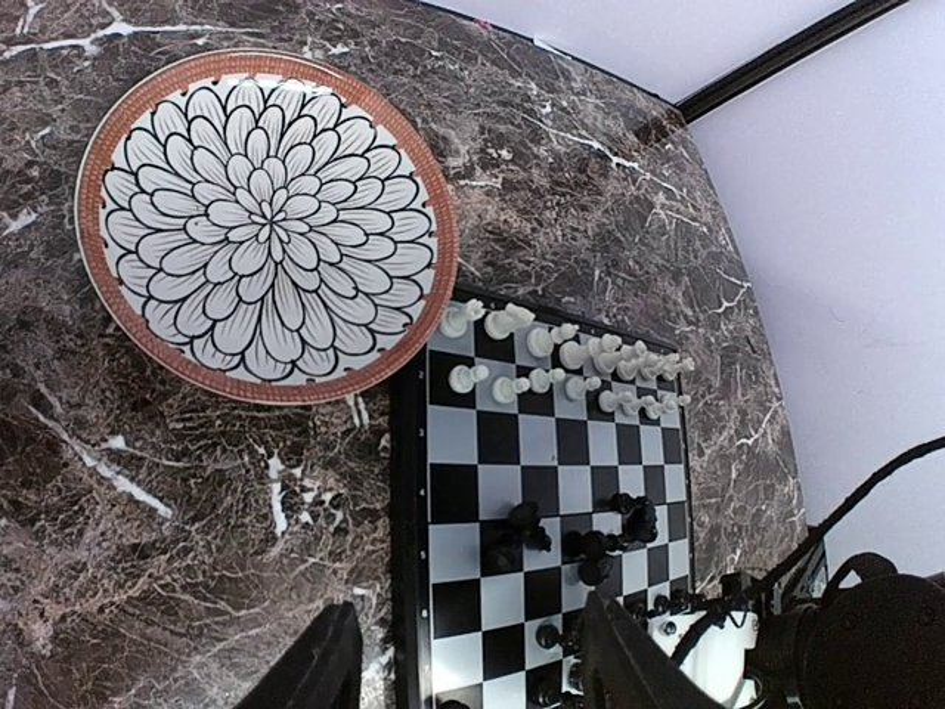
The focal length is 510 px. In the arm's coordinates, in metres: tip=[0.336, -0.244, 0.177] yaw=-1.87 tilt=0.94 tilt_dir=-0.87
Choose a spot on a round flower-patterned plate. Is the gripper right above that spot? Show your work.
Round flower-patterned plate: at (267, 220)
Going straight down, the gripper lands at: (269, 562)
Gap right in the image ≈ -0.021 m
Gap up in the image ≈ 0.173 m
Image right, in the arm's axes = (cos(yaw), sin(yaw)) = (cos(-1.87), sin(-1.87)) = (-0.295, -0.956)
Image up, in the arm's axes = (-sin(yaw), cos(yaw)) = (0.956, -0.295)
Move = gap right * image right + gap up * image up = -0.021 * (-0.295, -0.956) + 0.173 * (0.956, -0.295) = (0.172, -0.031) m
Goal = tip + move = (0.336, -0.244) + (0.172, -0.031) = (0.508, -0.275) m
Distance to move = sqrt(0.172^2 + (-0.031)^2) = 0.175 m
Lined up (within 0.02 m)? 0.175 >= 0.02, so no
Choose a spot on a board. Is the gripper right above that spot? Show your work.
Board: at (474, 457)
Going straight down, the gripper lands at: (269, 562)
Gap right in the image ≈ 0.110 m
Gap up in the image ≈ 0.059 m
Image right, in the arm's axes = (cos(yaw), sin(yaw)) = (cos(-1.87), sin(-1.87)) = (-0.295, -0.956)
Image up, in the arm's axes = (-sin(yaw), cos(yaw)) = (0.956, -0.295)
Move = gap right * image right + gap up * image up = 0.110 * (-0.295, -0.956) + 0.059 * (0.956, -0.295) = (0.024, -0.123) m
Goal = tip + move = (0.336, -0.244) + (0.024, -0.123) = (0.360, -0.367) m
Distance to move = sqrt(0.024^2 + (-0.123)^2) = 0.125 m
Lined up (within 0.02 m)? 0.125 >= 0.02, so no
